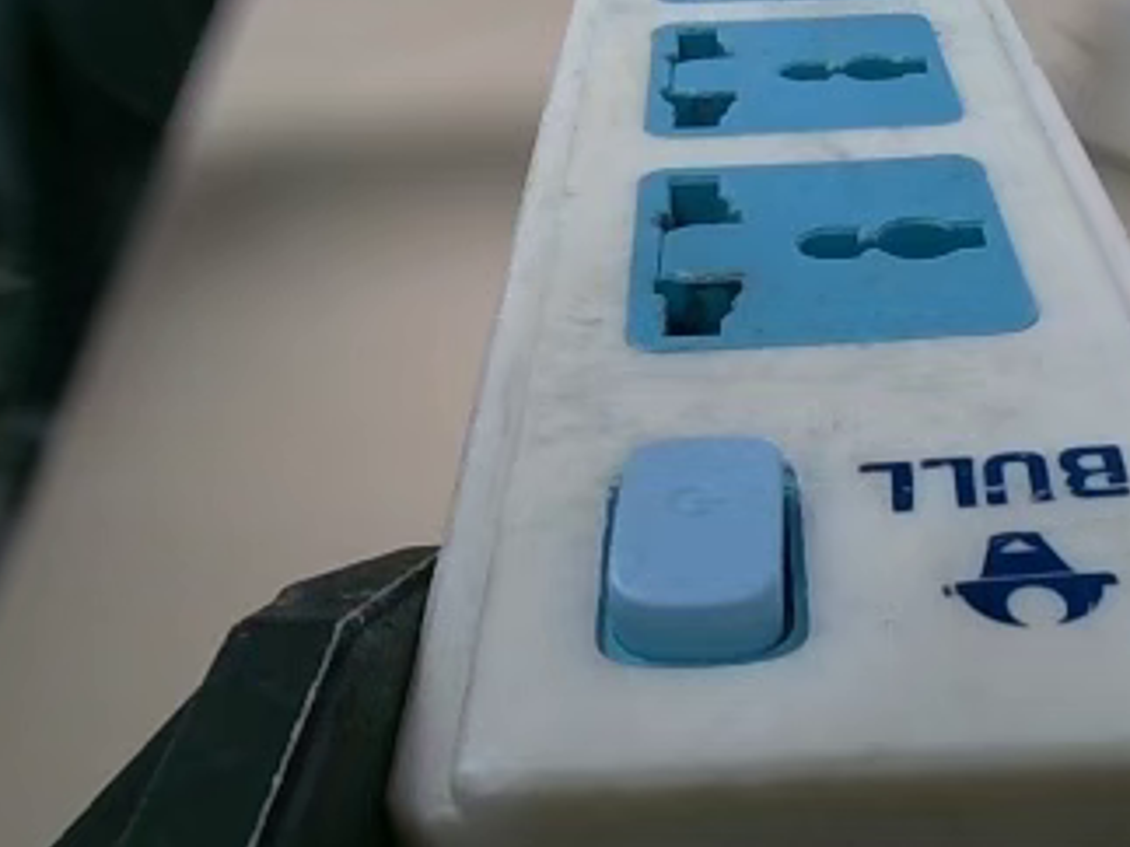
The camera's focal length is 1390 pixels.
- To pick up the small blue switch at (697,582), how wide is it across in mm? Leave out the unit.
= 10
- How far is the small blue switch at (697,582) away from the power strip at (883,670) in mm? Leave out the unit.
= 11
